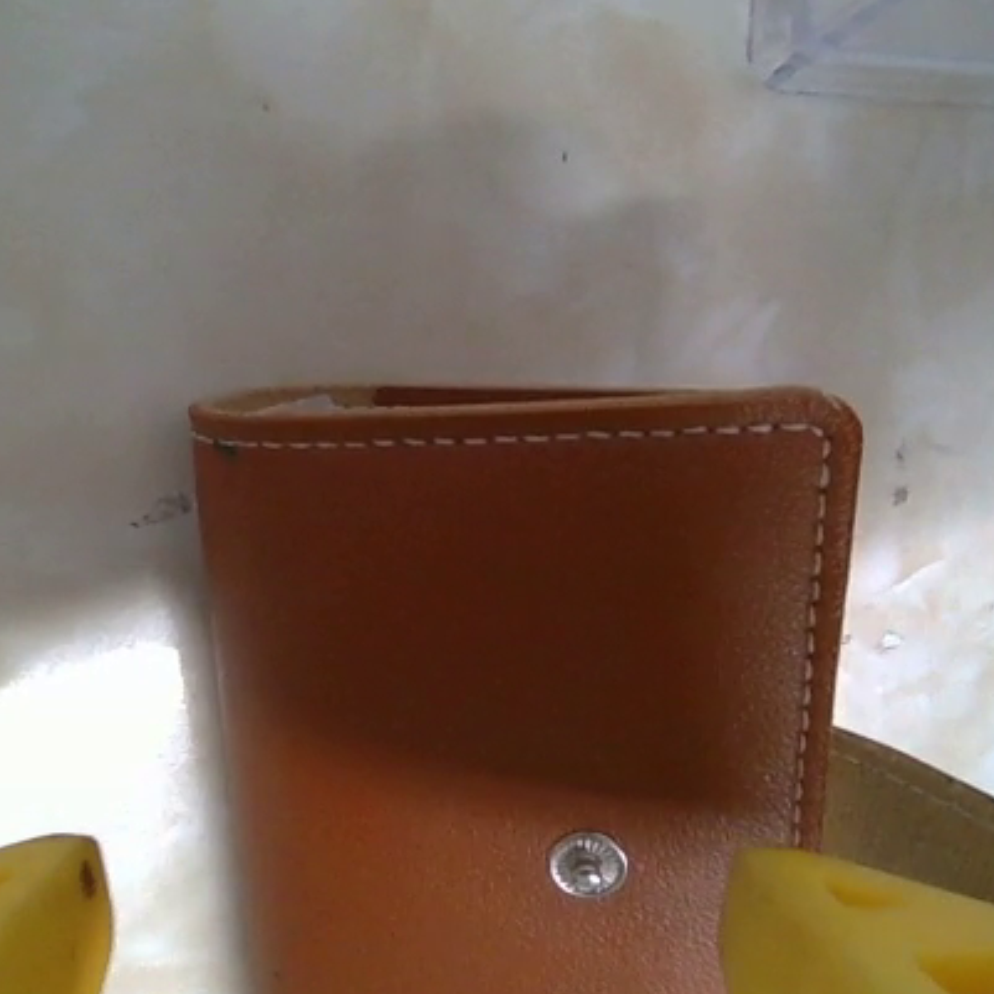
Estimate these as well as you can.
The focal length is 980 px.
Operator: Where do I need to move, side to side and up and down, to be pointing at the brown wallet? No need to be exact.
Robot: 1 centimeter to the right; 2 centimeters up
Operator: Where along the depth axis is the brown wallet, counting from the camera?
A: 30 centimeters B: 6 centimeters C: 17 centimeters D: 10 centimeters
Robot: D
